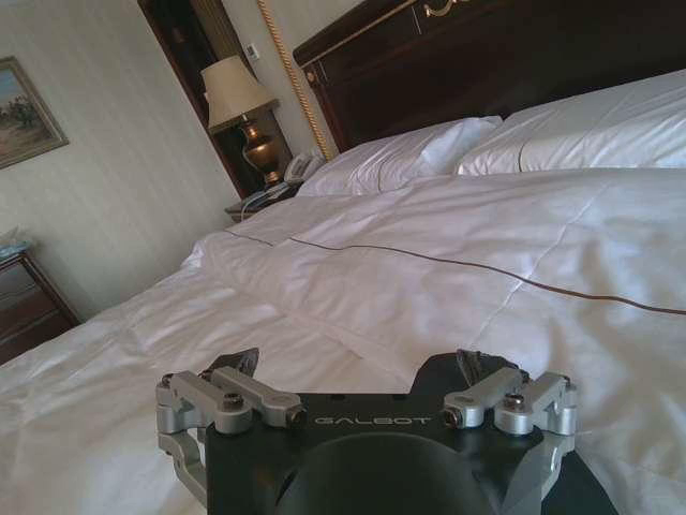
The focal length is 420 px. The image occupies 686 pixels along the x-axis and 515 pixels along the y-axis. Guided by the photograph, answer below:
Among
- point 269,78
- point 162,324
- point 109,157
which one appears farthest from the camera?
point 109,157

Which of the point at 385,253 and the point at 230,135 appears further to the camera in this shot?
the point at 230,135

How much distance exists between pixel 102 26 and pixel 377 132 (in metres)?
2.54

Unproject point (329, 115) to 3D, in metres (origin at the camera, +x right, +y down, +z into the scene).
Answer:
(-0.041, -0.730, 2.110)

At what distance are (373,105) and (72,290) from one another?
2651 mm

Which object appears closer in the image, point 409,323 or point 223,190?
point 409,323

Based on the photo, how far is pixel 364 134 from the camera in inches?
78.76

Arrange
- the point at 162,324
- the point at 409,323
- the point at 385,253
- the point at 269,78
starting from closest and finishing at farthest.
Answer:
1. the point at 409,323
2. the point at 385,253
3. the point at 162,324
4. the point at 269,78

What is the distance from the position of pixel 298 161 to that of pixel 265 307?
153.2 cm

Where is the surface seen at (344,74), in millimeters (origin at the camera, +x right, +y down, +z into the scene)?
(31, -838, 1886)

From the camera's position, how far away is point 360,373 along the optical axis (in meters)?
0.58

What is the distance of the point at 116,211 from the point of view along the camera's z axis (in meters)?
3.25

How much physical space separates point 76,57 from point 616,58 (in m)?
3.40

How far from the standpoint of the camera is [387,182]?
4.706ft

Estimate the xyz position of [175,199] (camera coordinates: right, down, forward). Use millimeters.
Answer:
(-1356, -512, 3493)

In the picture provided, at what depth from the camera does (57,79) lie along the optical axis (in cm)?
297.2

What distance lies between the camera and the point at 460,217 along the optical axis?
28.88 inches

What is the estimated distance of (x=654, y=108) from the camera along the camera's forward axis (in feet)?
2.63

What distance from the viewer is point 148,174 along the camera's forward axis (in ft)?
11.03

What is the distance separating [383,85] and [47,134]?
2558mm

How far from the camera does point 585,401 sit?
371 millimetres

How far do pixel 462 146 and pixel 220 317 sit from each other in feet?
3.17

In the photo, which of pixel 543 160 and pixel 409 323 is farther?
pixel 543 160
